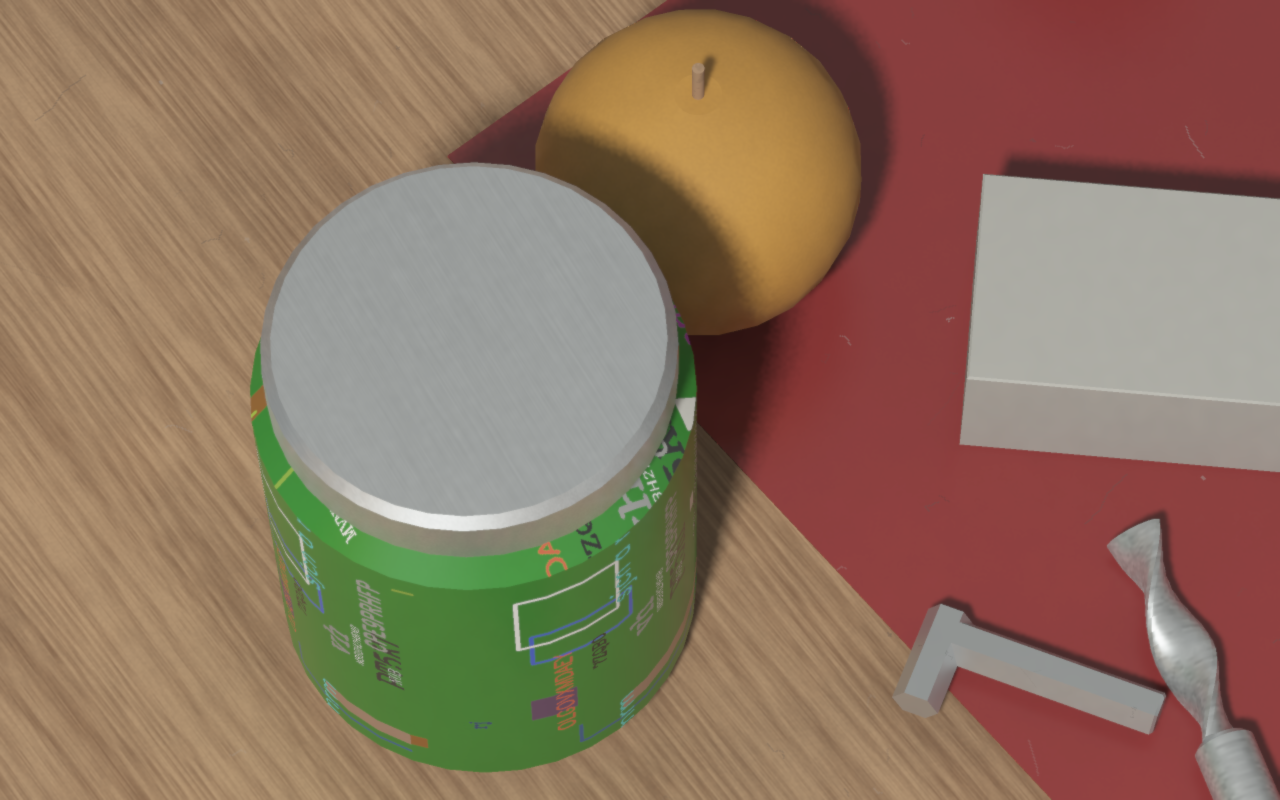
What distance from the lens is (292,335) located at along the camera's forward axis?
0.903 metres

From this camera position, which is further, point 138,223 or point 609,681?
point 138,223

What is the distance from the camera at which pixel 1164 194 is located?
39.73 inches

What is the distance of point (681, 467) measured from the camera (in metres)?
0.916

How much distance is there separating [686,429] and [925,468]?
4.39 inches

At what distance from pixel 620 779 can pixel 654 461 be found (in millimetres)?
99

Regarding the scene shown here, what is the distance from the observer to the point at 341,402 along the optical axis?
2.942 ft

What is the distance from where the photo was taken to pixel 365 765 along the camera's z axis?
3.230 feet

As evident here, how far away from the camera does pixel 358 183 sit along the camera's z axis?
3.437 ft

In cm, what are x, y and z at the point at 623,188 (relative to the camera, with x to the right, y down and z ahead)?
(-0.3, -4.3, 98.2)

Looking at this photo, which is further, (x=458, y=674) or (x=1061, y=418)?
(x=1061, y=418)

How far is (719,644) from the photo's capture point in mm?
996

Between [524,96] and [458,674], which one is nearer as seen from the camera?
[458,674]

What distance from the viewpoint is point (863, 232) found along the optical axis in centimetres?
104.0

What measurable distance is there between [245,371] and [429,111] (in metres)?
0.074

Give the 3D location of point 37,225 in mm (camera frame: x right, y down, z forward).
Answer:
(-130, -38, 1044)
